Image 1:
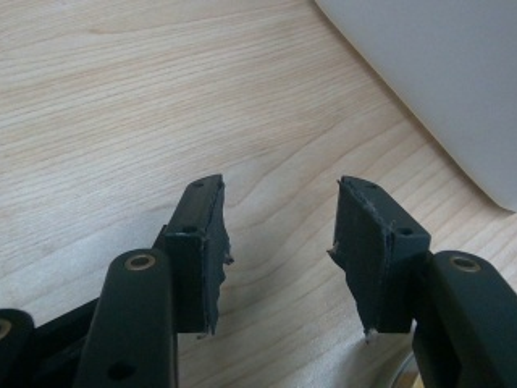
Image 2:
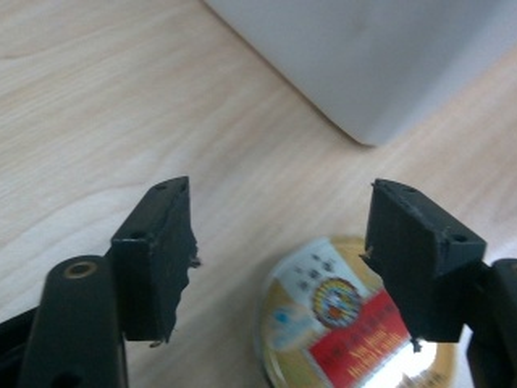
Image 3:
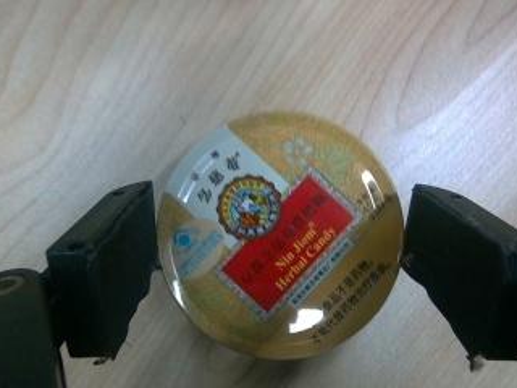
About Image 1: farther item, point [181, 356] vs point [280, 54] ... point [280, 54]
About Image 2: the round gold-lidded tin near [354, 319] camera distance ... 12 centimetres
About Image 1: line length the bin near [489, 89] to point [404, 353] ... 9 centimetres
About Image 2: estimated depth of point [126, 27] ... 20 centimetres
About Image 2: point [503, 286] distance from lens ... 7 centimetres
